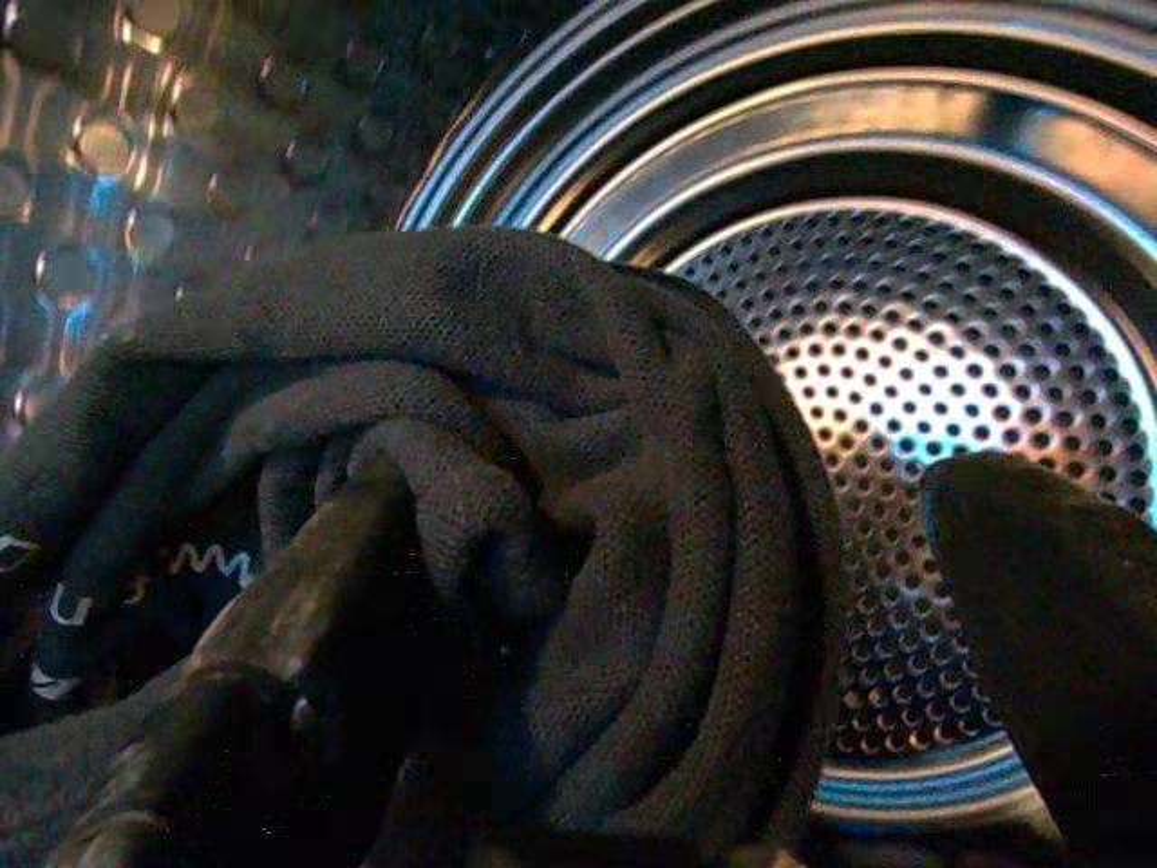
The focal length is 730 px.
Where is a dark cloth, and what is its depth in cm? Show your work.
Pixel: (608, 462)
Opposite edges: (62, 397), (839, 619)
Size in the image = √((839 − 62)² + (619 − 397)²) = 808 px
Actual size ≈ 10.4 cm
Distance from the camera = focal length × actual size ÷ size in the image = 730 × 10.4 ÷ 808 = 9.4 cm
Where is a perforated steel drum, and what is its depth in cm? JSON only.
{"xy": [910, 188], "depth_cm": 39.2}
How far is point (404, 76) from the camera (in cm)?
42.1
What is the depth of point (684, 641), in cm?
8.0
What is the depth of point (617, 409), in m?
0.094
